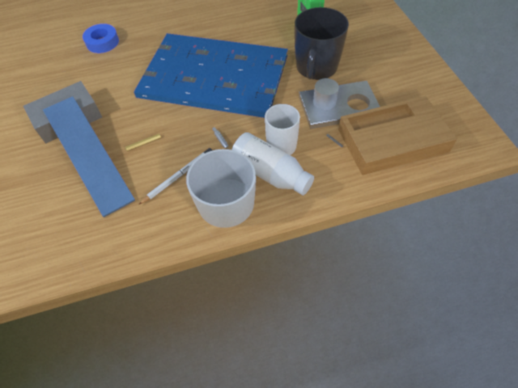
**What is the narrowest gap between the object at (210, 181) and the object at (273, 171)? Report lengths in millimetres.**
10 millimetres

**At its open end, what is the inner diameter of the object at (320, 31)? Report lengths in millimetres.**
82 millimetres

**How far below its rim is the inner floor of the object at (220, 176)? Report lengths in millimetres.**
59 millimetres

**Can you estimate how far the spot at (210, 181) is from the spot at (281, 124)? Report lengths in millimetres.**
138 millimetres

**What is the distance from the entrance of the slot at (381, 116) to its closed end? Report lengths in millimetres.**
11 millimetres

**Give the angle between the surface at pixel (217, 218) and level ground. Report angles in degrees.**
85 degrees

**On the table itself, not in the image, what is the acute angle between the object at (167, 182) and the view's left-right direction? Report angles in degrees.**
45 degrees

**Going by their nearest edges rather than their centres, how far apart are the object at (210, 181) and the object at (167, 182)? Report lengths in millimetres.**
39 millimetres

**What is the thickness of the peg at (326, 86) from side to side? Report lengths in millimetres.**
36 millimetres

